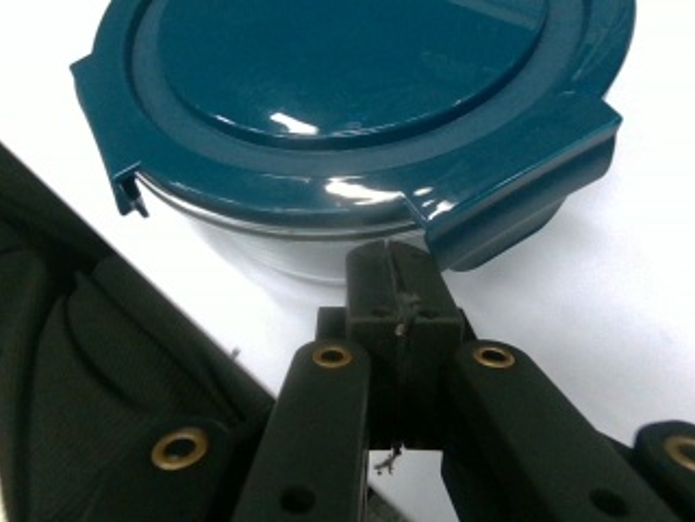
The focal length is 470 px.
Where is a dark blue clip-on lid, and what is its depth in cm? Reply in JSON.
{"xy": [352, 118], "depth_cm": 9.4}
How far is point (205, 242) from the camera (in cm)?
18.3
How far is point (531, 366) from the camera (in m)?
0.070
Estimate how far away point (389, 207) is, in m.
0.088
